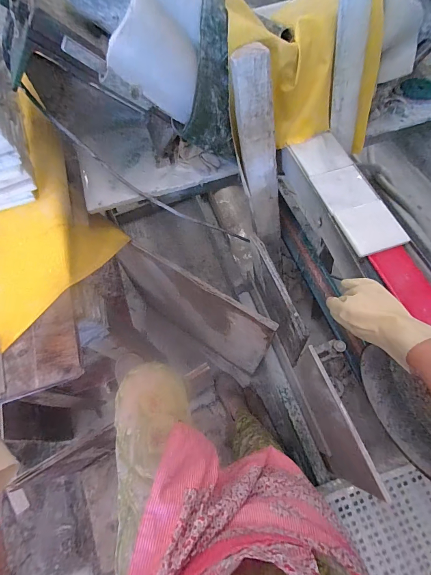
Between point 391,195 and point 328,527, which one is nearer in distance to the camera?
point 328,527

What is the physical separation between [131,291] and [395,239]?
1.120 m

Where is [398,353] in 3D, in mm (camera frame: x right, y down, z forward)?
(257, 92, 410)

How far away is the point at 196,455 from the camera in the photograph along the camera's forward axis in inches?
15.66

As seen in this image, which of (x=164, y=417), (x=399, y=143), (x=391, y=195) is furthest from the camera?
(x=391, y=195)

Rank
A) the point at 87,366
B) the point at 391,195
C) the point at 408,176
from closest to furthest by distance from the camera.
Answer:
the point at 87,366, the point at 391,195, the point at 408,176

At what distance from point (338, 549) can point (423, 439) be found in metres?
0.389

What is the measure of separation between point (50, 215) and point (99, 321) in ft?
0.767

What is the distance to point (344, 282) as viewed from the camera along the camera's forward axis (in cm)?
53.6

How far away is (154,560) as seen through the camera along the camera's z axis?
13.83 inches

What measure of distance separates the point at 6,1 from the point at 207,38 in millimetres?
305

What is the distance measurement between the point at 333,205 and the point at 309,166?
0.108 metres

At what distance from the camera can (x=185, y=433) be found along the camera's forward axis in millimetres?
398

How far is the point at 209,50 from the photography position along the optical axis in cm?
50.9

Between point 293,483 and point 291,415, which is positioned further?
point 291,415

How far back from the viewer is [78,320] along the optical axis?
19.81 inches

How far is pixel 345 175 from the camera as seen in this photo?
0.593 meters

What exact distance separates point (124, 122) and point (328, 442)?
3.330ft

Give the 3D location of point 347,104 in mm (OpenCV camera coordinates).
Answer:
(285, -394, 631)

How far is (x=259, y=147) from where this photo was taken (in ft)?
1.988

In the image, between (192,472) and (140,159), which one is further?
(140,159)

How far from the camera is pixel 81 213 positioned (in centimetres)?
76.0

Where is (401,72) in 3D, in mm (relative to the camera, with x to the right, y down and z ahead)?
(395, -456, 619)
